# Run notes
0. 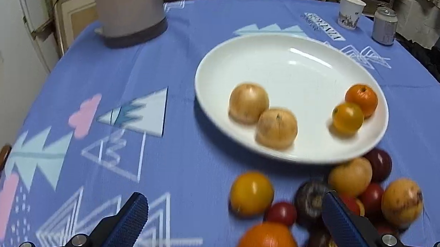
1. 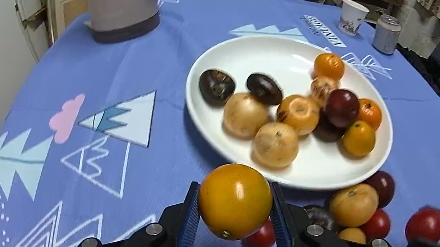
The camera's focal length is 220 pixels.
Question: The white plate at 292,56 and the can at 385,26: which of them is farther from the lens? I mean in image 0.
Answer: The can

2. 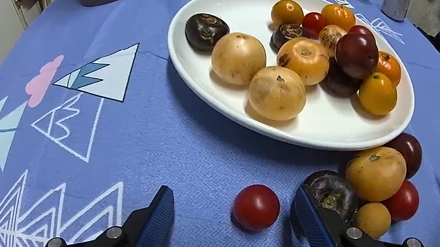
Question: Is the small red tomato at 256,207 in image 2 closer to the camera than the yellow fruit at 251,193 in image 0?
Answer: Yep

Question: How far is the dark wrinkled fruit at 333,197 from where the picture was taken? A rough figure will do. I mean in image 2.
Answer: 12 cm

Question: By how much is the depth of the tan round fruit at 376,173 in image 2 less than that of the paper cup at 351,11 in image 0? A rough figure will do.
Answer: 33 cm

